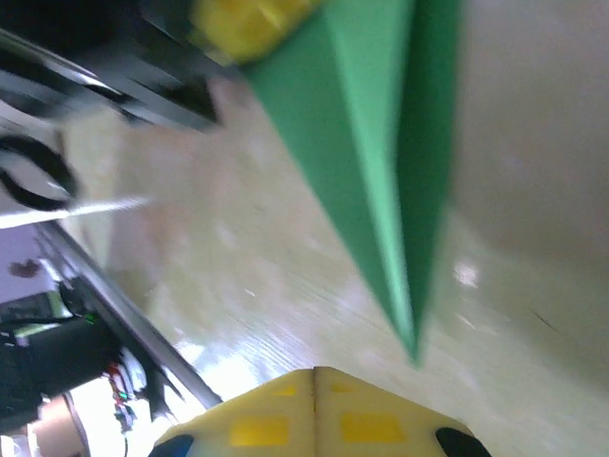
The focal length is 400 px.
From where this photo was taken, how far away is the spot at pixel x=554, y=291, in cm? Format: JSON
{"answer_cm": 9.3}
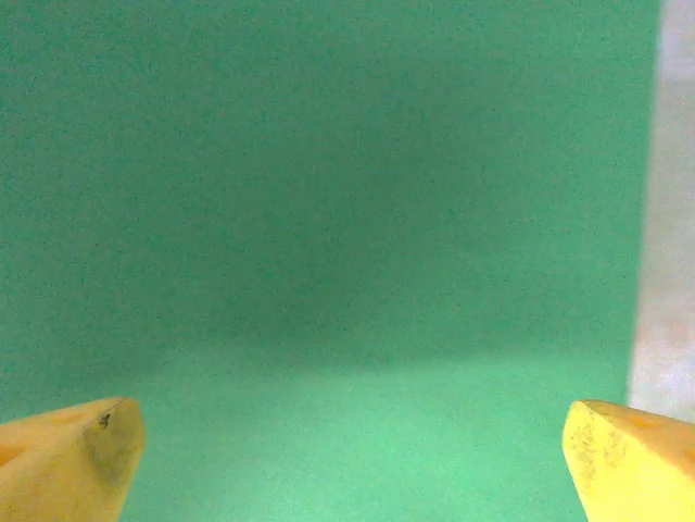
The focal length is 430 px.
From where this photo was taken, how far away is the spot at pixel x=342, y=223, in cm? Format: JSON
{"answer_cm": 11.1}
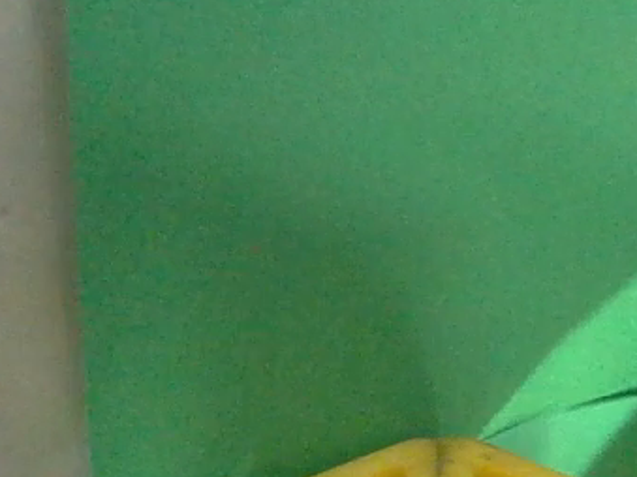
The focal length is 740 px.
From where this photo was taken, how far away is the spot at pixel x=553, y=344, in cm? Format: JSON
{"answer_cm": 10.5}
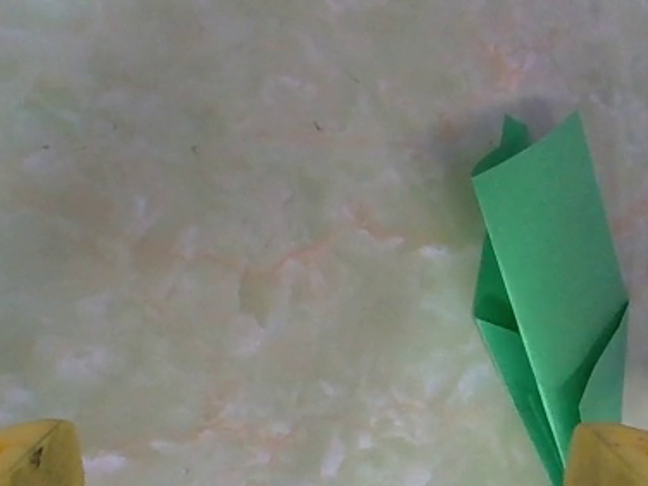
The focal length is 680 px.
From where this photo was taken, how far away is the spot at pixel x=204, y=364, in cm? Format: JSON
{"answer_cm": 23.1}
